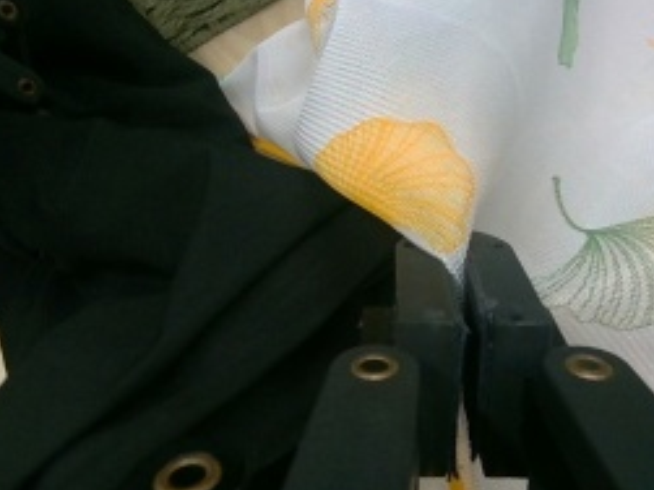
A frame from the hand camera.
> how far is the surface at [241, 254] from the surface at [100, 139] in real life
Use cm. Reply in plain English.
6.7 cm
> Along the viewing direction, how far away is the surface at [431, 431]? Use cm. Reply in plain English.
Roughly 7.9 cm.
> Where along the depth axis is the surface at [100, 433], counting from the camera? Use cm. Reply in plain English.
About 18.2 cm from the camera.
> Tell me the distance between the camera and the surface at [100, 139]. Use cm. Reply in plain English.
20.9 cm or so.
